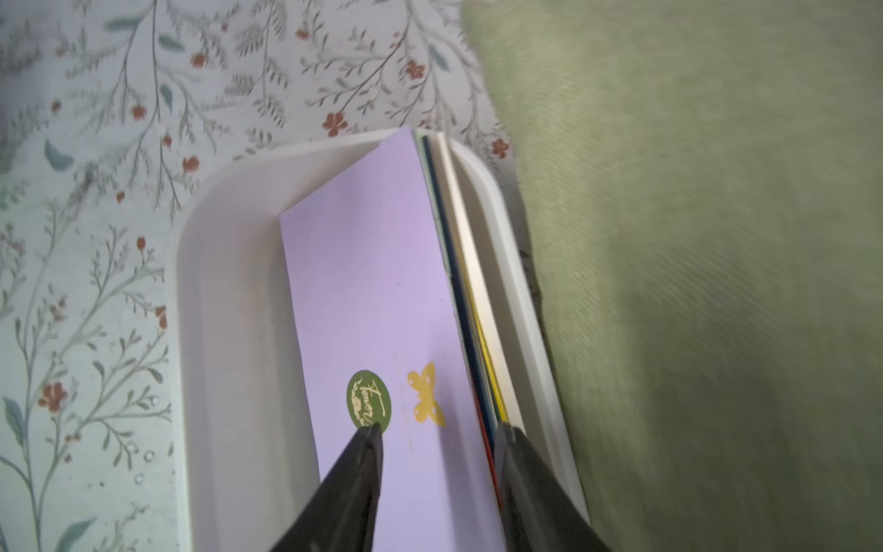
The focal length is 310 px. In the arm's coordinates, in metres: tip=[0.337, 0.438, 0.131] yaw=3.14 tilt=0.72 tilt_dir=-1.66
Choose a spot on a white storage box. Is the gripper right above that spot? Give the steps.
White storage box: at (246, 468)
Spot straight below the gripper: (432, 418)
Offset right in the image ~ -0.091 m
Offset up in the image ~ -0.027 m
Image right, in the arm's axes = (cos(yaw), sin(yaw)) = (cos(3.14), sin(3.14)) = (-1.000, 0.002)
Image up, in the arm's axes = (-sin(yaw), cos(yaw)) = (-0.002, -1.000)
Move = offset right * image right + offset up * image up = -0.091 * (-1.000, 0.002) + (-0.027) * (-0.002, -1.000) = (0.091, 0.027) m
New position = tip + move = (0.337, 0.438) + (0.091, 0.027) = (0.428, 0.465) m
Distance to move = sqrt(0.091**2 + 0.027**2) = 0.095 m
Lined up (within 0.02 m)? 0.095 >= 0.02, so no
